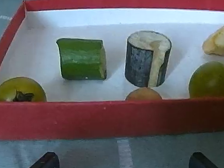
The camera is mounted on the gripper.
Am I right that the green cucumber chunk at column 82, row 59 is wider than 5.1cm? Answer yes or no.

no

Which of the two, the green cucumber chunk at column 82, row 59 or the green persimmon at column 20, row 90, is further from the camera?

the green cucumber chunk

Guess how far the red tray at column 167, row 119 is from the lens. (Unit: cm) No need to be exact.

18cm

